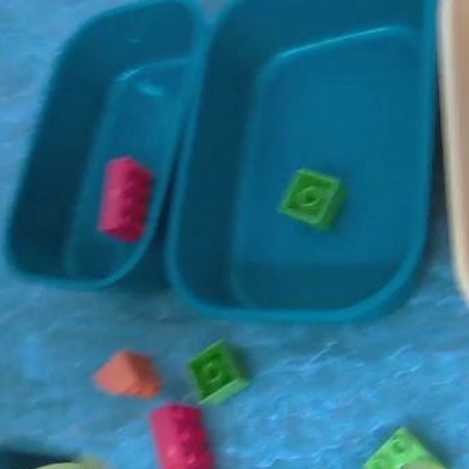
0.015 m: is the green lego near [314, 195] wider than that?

Yes

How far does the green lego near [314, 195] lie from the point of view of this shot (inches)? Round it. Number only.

14

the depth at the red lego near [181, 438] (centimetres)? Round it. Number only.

36

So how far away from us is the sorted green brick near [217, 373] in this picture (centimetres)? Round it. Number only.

37

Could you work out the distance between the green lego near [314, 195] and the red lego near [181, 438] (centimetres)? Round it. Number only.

19

